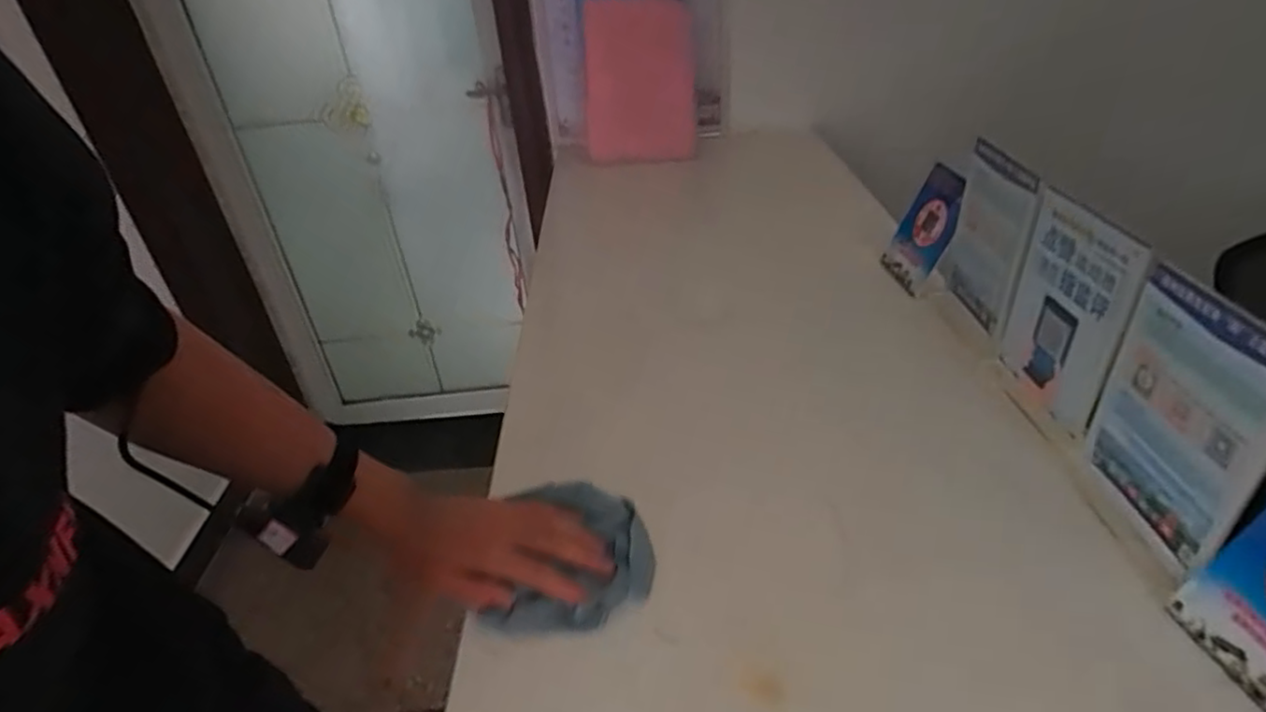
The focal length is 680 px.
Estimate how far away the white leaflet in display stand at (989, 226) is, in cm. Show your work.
Edges: (1008, 155), (968, 314)
Real size ≈ 19.8 cm
Size in pixels = √((1008 - 968)² + (314 - 155)²) = 164 px
Distance from the camera = focal length × real size / size in pixels = 680 × 19.8 / 164 = 82.1 cm
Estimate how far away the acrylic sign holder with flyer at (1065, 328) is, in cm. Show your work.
Edges: (1099, 214), (1026, 412)
Real size ≈ 21.3 cm
Size in pixels = √((1099 - 1026)² + (412 - 214)²) = 211 px
Distance from the camera = focal length × real size / size in pixels = 680 × 21.3 / 211 = 68.6 cm
